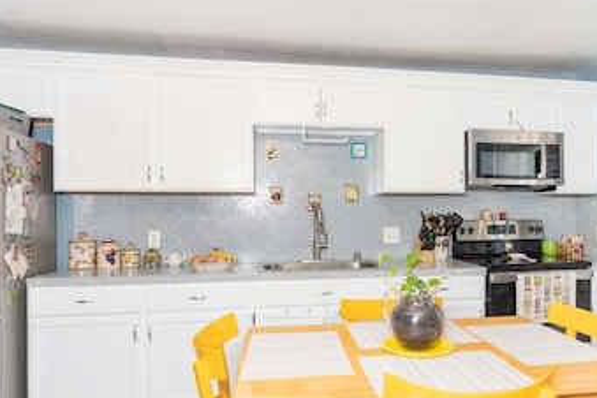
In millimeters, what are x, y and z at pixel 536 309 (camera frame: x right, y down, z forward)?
(1633, 754, 3101)

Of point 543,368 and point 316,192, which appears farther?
point 316,192

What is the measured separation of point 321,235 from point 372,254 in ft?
1.44

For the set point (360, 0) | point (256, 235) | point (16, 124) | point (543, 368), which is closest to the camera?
point (543, 368)

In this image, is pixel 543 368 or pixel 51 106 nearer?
pixel 543 368

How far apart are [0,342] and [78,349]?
0.41m

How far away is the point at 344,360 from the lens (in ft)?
5.28

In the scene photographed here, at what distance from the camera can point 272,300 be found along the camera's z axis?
3.05m

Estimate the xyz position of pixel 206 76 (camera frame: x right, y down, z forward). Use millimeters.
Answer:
(-579, -799, 3285)

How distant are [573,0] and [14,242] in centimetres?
329

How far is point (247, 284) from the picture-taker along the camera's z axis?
120 inches

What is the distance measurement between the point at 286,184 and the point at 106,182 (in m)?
1.21

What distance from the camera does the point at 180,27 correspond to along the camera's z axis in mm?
3065

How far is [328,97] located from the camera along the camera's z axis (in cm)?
335

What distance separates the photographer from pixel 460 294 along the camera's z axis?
3143mm

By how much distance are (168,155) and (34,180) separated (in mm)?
771

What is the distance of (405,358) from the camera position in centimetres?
162

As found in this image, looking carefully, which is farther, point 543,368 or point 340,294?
point 340,294

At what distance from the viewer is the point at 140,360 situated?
297 cm

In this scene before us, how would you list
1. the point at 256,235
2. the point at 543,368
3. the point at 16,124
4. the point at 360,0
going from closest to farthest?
the point at 543,368 < the point at 360,0 < the point at 16,124 < the point at 256,235

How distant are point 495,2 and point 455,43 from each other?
0.65 m

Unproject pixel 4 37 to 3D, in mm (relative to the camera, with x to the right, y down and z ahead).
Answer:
(-1864, -1030, 3373)

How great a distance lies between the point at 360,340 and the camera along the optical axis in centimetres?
183
